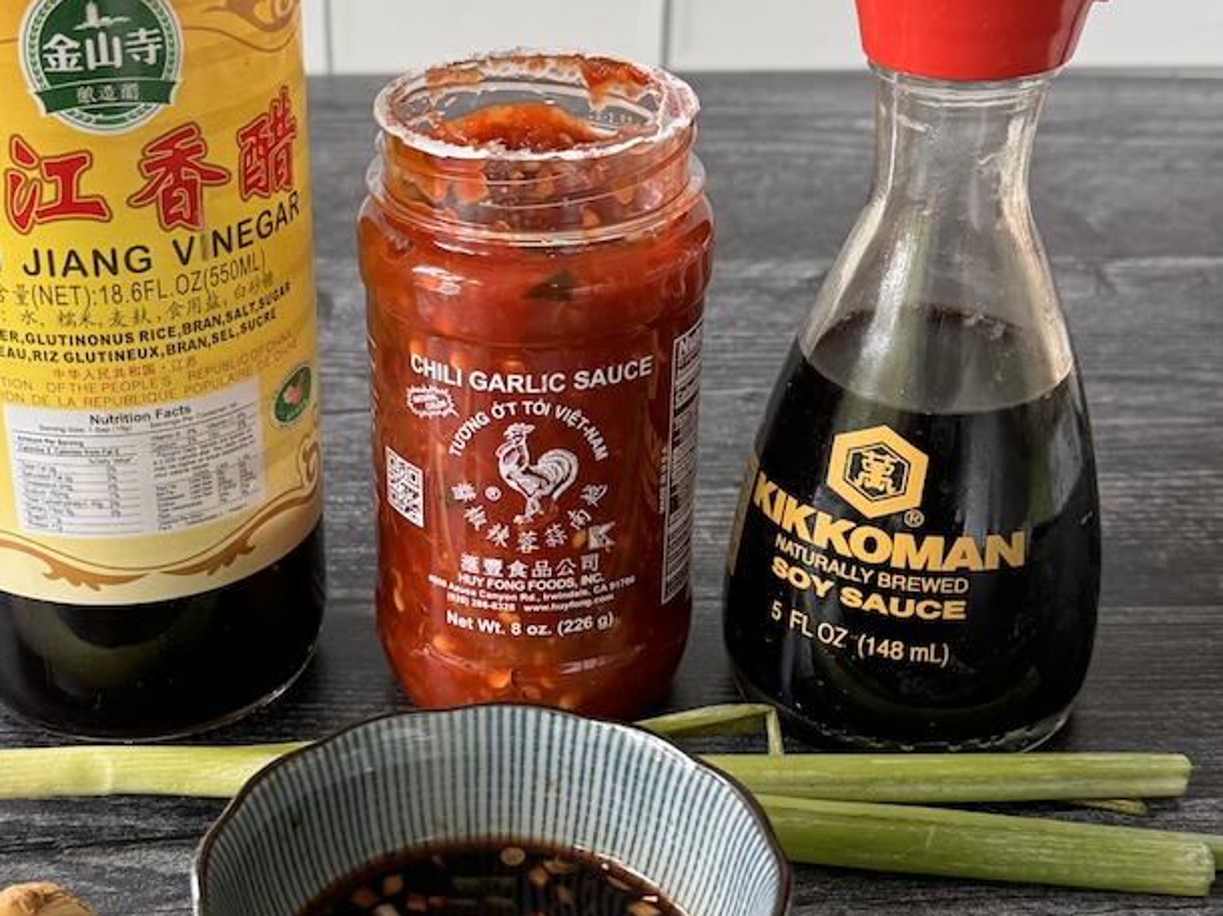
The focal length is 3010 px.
The chili garlic sauce jar — how wide is it in reality?

0.055 meters.

Please estimate the real-world length of the chili garlic sauce jar, taking its longest visible dimension.

0.108 meters.

